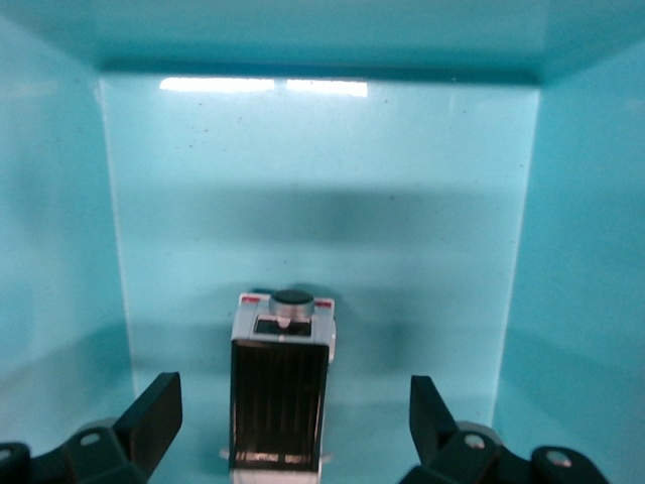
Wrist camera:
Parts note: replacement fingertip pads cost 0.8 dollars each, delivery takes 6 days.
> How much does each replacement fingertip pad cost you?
Each replacement fingertip pad costs 0.8 dollars.
> Find the distance between pixel (498, 258) and the camera. Round it.
0.22 m
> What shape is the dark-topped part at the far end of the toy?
Round, like a disc
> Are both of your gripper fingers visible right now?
Yes, both of my gripper fingers are in view.
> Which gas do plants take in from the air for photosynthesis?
Carbon dioxide
> Pixel (520, 429) is how far from the camera? Round it.
0.22 m
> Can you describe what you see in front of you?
I'm looking down into a glossy light blue bin with bright reflections near its far edge. A white toy vehicle with a ribbed black roof sits inside, between my two black gripper fingers. Nothing else appears to be in the bin.
